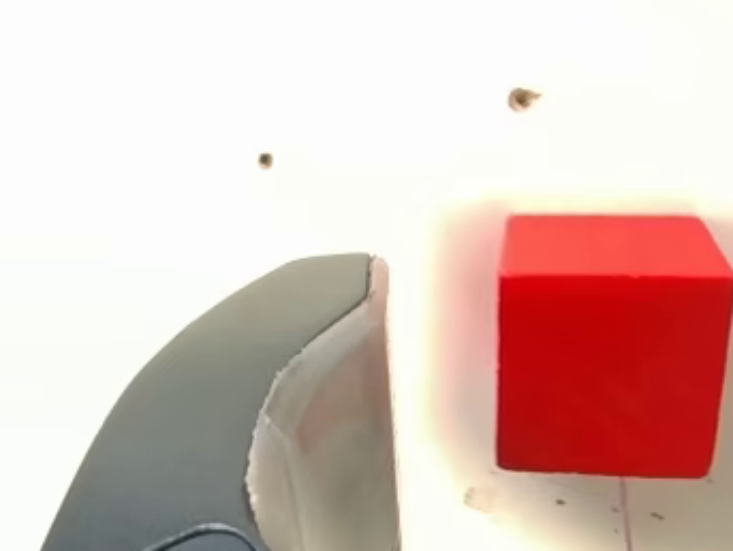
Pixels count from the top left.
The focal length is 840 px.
The red cube @ (614, 344): less than 20 cm from camera?
Answer:
Yes
the depth at the spot at (193, 505) in centimeters? Round it. Digits only.
Answer:
8
What depth would a depth sensor at the camera report for the spot at (535, 30) in centimeters? Round it. Digits only.
Answer:
17
In this image, is the spot at (246, 148) over 30 cm away from the camera?
Answer:
No
